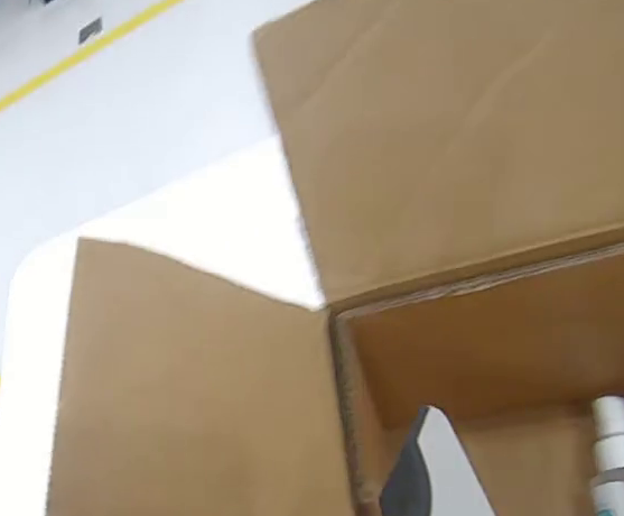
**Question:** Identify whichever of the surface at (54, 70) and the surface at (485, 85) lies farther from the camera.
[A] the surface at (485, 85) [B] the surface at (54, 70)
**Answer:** B

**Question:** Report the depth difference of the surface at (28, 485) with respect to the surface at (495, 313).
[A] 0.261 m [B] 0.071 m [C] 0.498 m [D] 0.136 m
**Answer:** D

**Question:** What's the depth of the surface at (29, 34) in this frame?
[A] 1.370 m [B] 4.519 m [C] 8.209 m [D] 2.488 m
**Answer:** D

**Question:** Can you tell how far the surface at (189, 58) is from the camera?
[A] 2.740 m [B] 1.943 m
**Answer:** B

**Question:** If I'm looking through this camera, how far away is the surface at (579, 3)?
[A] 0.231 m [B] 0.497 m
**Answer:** A

